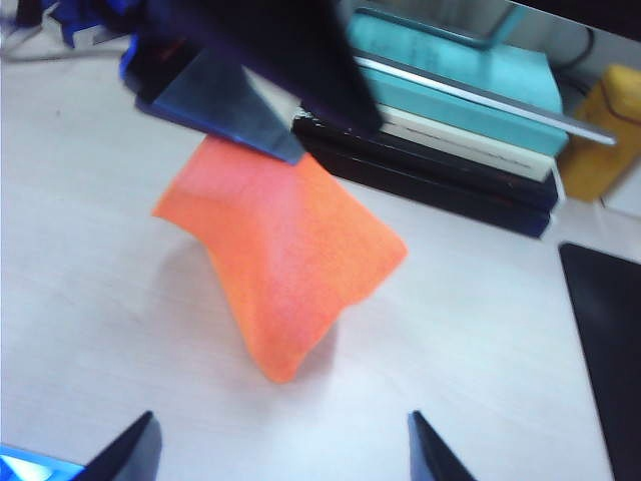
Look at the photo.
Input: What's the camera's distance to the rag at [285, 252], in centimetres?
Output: The rag at [285, 252] lies at roughly 26.4 cm from the camera.
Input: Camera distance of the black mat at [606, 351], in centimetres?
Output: The black mat at [606, 351] is at a depth of 41.6 cm.
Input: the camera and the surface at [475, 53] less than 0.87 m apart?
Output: yep
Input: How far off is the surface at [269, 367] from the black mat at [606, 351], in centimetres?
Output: The distance of the black mat at [606, 351] from the surface at [269, 367] is about 31.1 cm.
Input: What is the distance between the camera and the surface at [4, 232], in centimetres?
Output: Seen from the camera, the surface at [4, 232] lies at a depth of 35.4 cm.
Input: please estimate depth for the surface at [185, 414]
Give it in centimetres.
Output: The depth of the surface at [185, 414] is 29.9 cm.
